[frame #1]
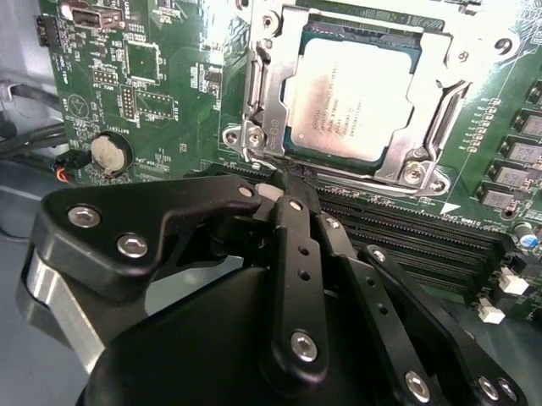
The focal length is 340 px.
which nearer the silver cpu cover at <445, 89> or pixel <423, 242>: The silver cpu cover at <445, 89>.
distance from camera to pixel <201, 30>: 14 centimeters.
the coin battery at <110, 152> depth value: 17 centimeters.
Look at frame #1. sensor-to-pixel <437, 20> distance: 11 centimeters.
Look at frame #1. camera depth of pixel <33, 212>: 19 centimeters.
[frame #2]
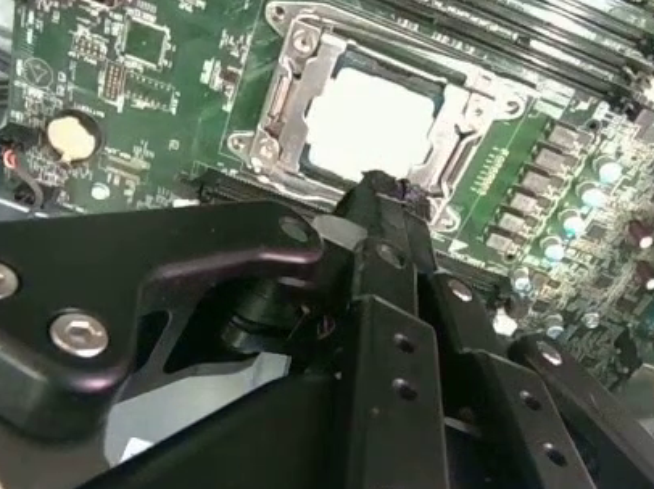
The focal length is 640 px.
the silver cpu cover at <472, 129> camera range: 24 centimeters.
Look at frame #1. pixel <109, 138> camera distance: 17 centimeters.
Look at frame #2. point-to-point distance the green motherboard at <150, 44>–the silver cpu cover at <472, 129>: 13 centimeters.
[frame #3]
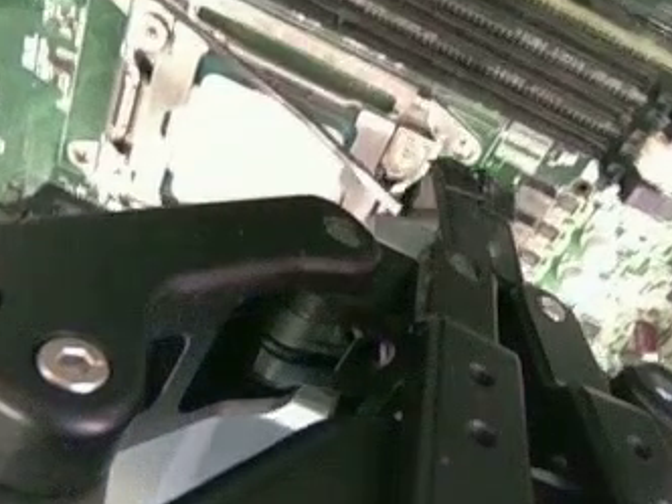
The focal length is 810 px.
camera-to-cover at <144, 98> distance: 21 centimeters.
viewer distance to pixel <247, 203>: 11 centimeters.
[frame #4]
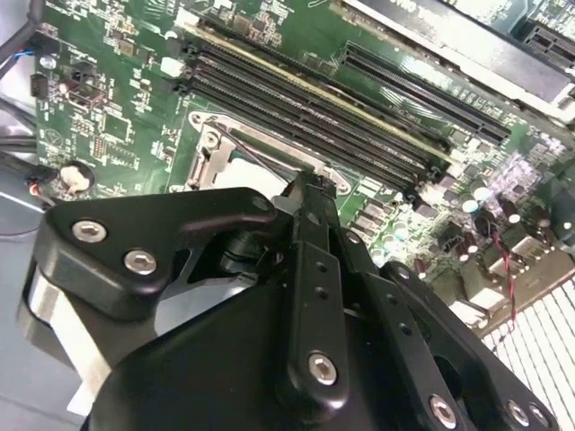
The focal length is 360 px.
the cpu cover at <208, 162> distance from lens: 21 centimeters.
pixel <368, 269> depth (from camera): 11 centimeters.
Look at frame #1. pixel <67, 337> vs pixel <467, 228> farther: Pixel <467, 228>.
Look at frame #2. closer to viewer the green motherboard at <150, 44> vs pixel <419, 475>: Pixel <419, 475>.
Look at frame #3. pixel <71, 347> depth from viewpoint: 7 centimeters.
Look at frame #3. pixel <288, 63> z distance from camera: 20 centimeters.
